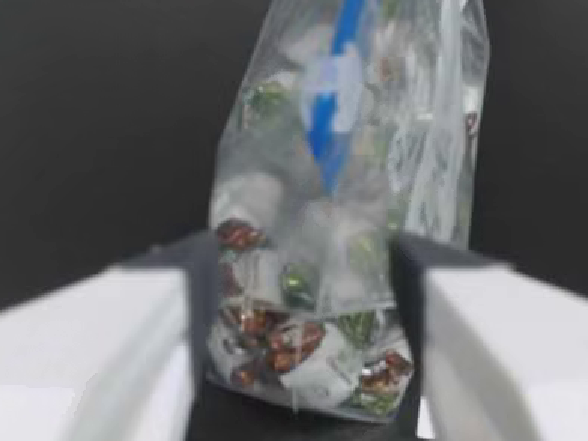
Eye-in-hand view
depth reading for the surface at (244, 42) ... 370mm
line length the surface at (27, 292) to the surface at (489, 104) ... 181mm
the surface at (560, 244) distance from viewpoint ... 326mm
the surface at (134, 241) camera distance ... 315mm
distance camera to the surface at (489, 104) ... 362mm
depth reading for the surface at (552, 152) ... 350mm
